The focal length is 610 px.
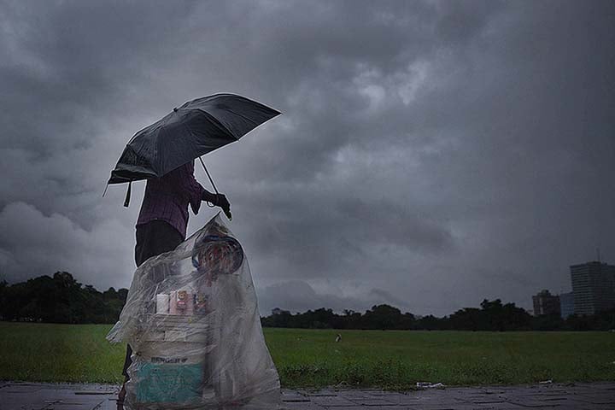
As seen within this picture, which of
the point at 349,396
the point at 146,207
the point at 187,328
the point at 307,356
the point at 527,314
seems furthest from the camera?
the point at 527,314

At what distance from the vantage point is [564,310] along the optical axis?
9836 millimetres

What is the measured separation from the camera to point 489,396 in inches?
202

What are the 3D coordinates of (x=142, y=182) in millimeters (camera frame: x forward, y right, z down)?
(4613, -1259, -172)

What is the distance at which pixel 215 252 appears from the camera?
117 inches

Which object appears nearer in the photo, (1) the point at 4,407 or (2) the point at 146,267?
(2) the point at 146,267

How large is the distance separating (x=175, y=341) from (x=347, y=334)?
9.86 m

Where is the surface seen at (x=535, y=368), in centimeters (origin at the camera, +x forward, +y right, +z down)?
(786, 295, 212)

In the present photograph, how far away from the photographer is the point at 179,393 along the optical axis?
2676mm

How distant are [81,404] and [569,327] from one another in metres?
9.12

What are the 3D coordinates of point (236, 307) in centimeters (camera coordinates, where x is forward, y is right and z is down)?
(290, -34, 49)

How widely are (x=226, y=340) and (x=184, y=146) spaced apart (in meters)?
0.97

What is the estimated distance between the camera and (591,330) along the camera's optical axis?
10.7m

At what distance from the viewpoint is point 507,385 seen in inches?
247

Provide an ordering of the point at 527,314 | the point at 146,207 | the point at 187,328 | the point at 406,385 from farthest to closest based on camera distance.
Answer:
the point at 527,314 → the point at 406,385 → the point at 146,207 → the point at 187,328

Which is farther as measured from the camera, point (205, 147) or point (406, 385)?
point (406, 385)

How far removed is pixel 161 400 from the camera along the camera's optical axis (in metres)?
2.67

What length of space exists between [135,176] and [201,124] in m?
0.42

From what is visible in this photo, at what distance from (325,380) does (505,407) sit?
212 centimetres

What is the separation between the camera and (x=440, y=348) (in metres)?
12.9

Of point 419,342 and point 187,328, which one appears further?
point 419,342

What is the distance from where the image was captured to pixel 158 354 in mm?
2703

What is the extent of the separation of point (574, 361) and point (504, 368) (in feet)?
6.66
